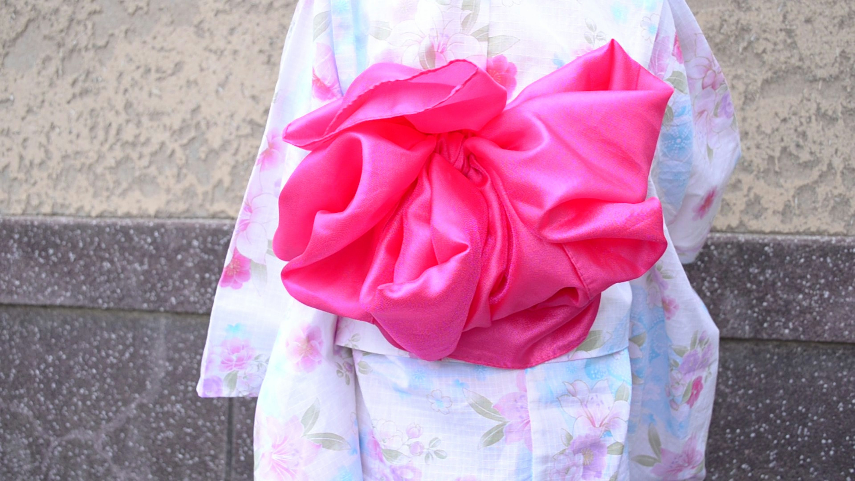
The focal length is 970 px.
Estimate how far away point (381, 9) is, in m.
0.85
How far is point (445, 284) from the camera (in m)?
0.75
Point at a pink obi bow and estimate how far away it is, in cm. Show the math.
Location: (475, 205)
Opposite edges: (273, 243), (649, 168)
Apparent size = sqrt((649 - 273)^2 + (243 - 168)^2) = 383 px
Actual size ≈ 31.0 cm
Depth = focal length * actual size / apparent size = 970 * 31.0 / 383 = 78.5 cm
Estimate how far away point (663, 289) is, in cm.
95.4
